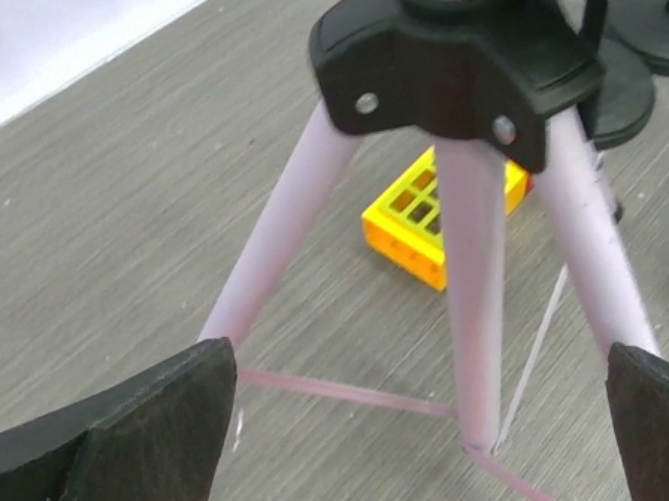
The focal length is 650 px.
**Depth of the spot at column 184, row 439 from the viewer? No need to be exact.**
124 mm.

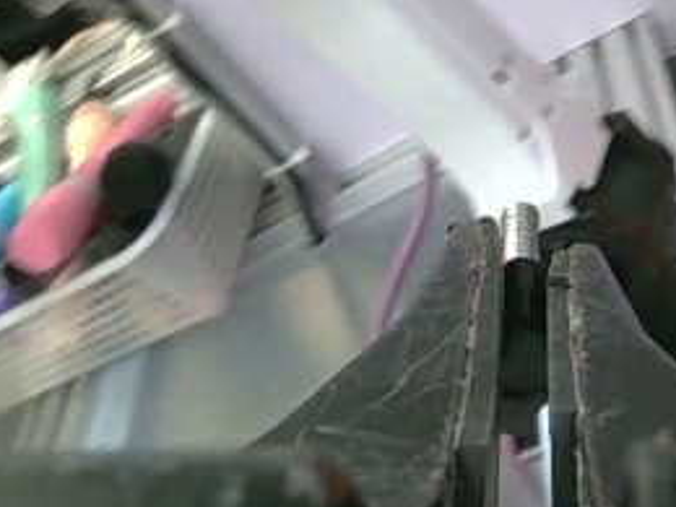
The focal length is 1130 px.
**Depth of the spot at column 604, row 139 from the viewer? No need to be exact.**
507 mm.

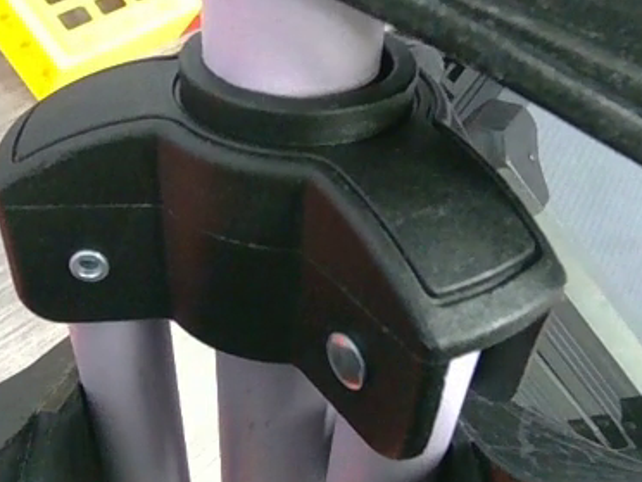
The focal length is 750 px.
**Depth of the spot at column 64, row 140 from the viewer? No need to be exact.**
82 mm.

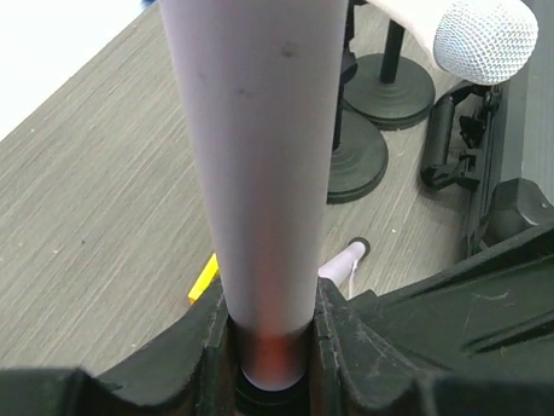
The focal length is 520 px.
**Depth of the spot at column 363, row 44 from the viewer? No need to be exact.**
640 mm.

